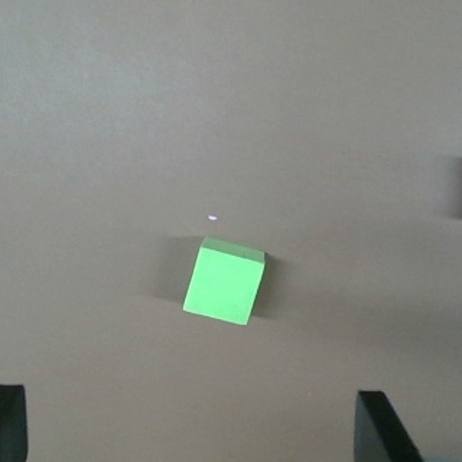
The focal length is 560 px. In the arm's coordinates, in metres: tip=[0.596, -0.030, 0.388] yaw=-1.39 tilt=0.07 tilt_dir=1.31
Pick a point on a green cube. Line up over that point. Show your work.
Green cube: pixel (230, 269)
Spot straight below the gripper: (239, 252)
Offset right in the image ~ -0.008 m
Offset up in the image ~ -0.014 m
Image right, in the arm's axes = (cos(yaw), sin(yaw)) = (cos(-1.39), sin(-1.39)) = (0.180, -0.984)
Image up, in the arm's axes = (-sin(yaw), cos(yaw)) = (0.984, 0.180)
Move = offset right * image right + offset up * image up = -0.008 * (0.180, -0.984) + (-0.014) * (0.984, 0.180) = (-0.015, 0.005) m
Goal = tip + move = (0.596, -0.030) + (-0.015, 0.005) = (0.581, -0.025) m
Distance to move = sqrt((-0.015)**2 + 0.005**2) = 0.016 m
Lined up to begin with (within 0.02 m)? 0.016 < 0.02, so yes
